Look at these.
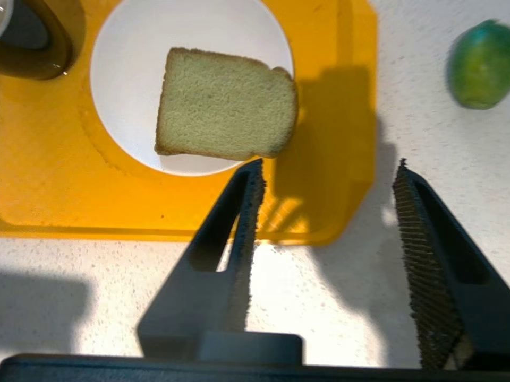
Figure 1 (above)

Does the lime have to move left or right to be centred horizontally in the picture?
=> left
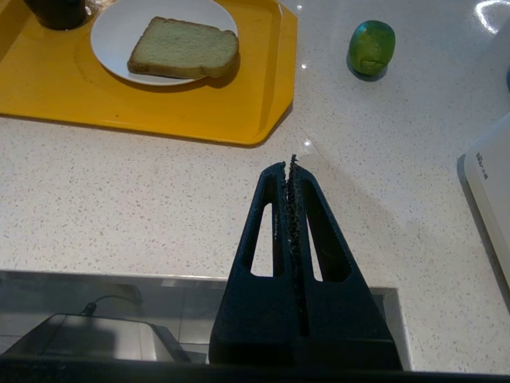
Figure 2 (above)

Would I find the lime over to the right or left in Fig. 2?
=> right
